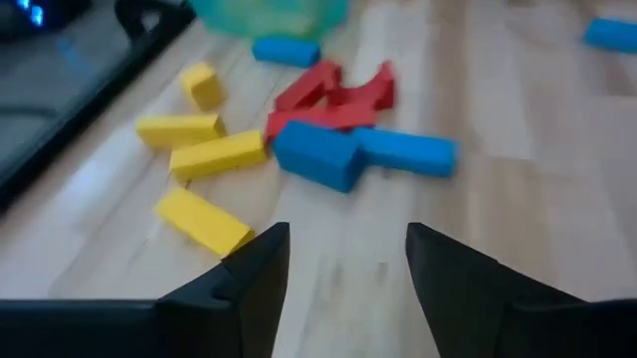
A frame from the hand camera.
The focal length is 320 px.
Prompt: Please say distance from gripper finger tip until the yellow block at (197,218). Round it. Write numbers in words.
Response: Fifteen centimetres

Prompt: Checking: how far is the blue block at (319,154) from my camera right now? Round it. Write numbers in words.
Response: Twenty-two centimetres

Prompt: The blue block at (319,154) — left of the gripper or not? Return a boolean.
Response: True

